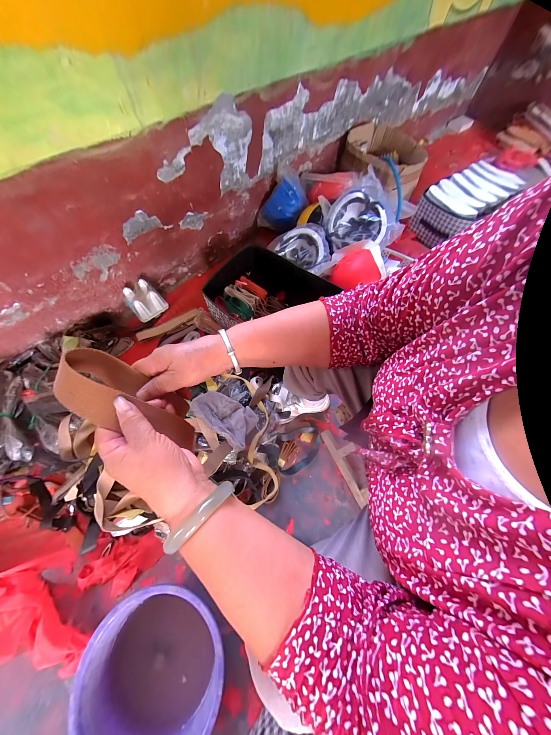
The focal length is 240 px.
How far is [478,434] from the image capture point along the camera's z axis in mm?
196

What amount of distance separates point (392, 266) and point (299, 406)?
75.8 cm

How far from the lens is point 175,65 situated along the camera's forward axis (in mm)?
625

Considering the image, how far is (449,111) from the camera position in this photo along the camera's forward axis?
1.668 m

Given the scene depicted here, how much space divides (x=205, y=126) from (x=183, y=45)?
160 millimetres

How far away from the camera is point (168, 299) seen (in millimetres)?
1015

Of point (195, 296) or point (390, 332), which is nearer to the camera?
point (390, 332)

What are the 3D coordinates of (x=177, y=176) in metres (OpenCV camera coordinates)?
(-0.327, -0.634, 0.785)

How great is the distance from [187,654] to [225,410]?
1.884ft

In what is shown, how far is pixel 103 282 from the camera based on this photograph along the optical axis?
0.849 metres

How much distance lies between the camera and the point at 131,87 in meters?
0.600

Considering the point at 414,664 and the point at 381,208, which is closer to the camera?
the point at 414,664

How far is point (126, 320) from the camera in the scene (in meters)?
0.996

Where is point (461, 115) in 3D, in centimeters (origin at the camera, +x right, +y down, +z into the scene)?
(137.0, -185.7, 174.4)

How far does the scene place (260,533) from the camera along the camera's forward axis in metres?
0.223

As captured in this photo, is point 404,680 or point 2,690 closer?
point 404,680

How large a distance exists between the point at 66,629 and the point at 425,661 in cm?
83.8

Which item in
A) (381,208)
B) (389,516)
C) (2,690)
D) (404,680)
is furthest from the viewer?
(381,208)

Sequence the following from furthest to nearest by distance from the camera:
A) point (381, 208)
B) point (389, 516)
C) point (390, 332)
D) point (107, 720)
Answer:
point (381, 208) → point (107, 720) → point (390, 332) → point (389, 516)

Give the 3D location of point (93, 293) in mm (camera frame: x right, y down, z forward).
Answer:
(-653, -264, 847)

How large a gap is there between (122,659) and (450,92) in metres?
2.971

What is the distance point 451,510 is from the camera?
184mm

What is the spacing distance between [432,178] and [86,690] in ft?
8.752
